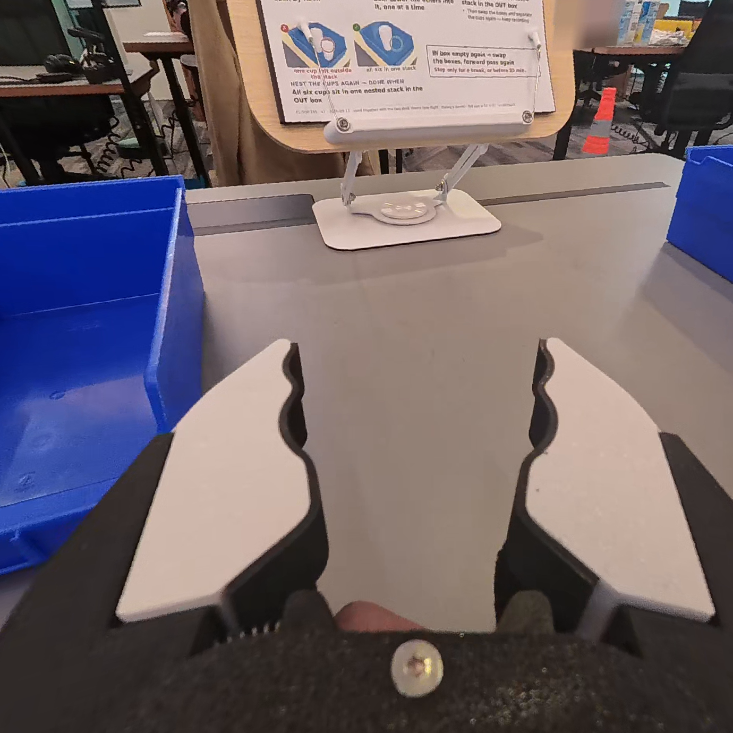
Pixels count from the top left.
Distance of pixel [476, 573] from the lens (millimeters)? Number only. 208
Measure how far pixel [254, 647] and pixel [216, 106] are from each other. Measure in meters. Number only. 1.787
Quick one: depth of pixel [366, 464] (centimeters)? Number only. 26.6
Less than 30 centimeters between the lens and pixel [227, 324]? nope
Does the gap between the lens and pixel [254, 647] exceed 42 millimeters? yep
